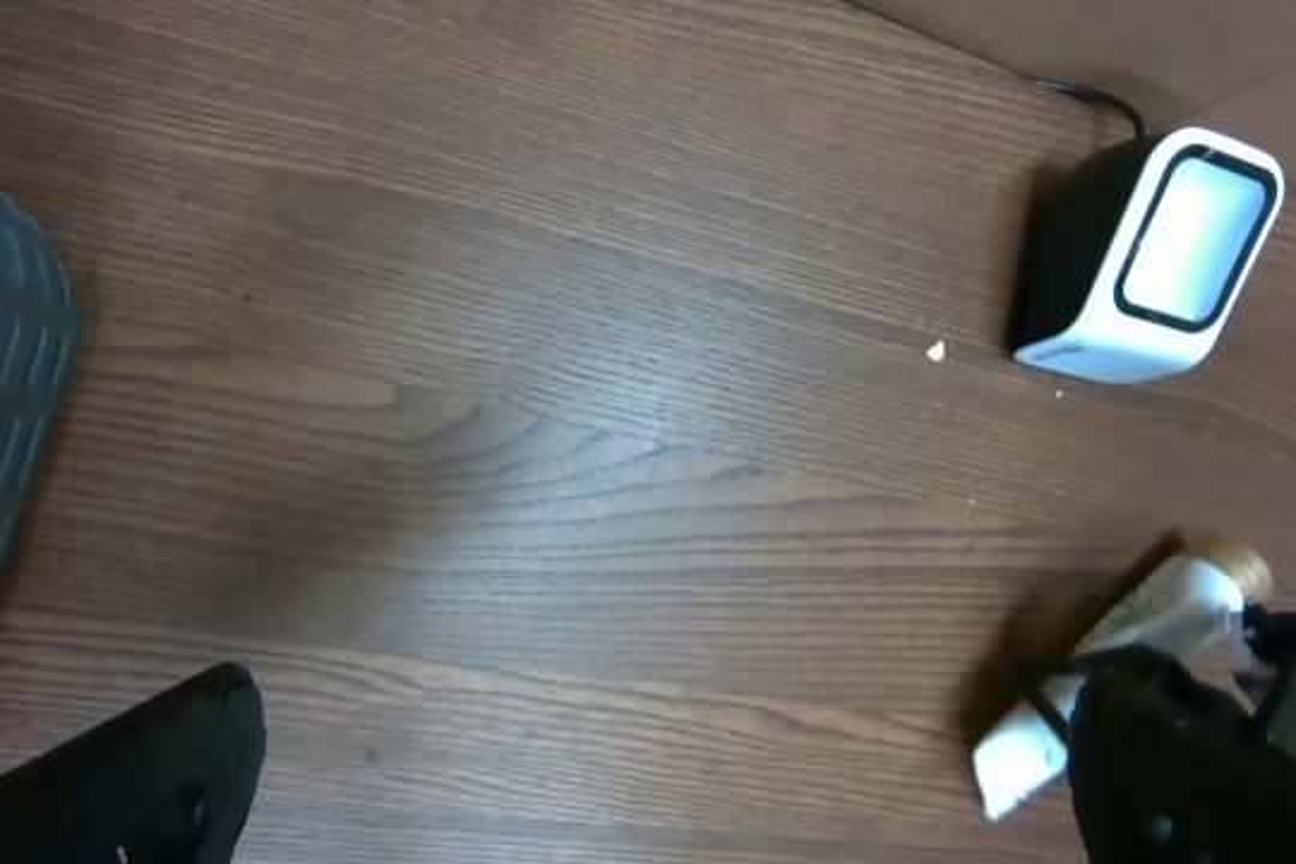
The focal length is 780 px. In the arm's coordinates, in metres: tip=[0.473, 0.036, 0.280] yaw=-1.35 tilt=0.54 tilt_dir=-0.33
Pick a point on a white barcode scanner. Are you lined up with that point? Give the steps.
White barcode scanner: at (1167, 205)
Spot straight below the gripper: (471, 506)
Offset right in the picture ≈ 0.325 m
Offset up in the picture ≈ 0.150 m
Picture right, in the arm's axes = (cos(yaw), sin(yaw)) = (cos(-1.35), sin(-1.35)) = (0.219, -0.976)
Picture up, in the arm's axes = (-sin(yaw), cos(yaw)) = (0.976, 0.219)
Move = offset right · picture right + offset up · picture up = 0.325 · (0.219, -0.976) + 0.150 · (0.976, 0.219) = (0.218, -0.284) m
Target = tip + move = (0.473, 0.036) + (0.218, -0.284) = (0.691, -0.248) m
Distance to move = √(0.218² + (-0.284)²) = 0.358 m
Lined up (within 0.02 m)? 0.358 ≥ 0.02, so no
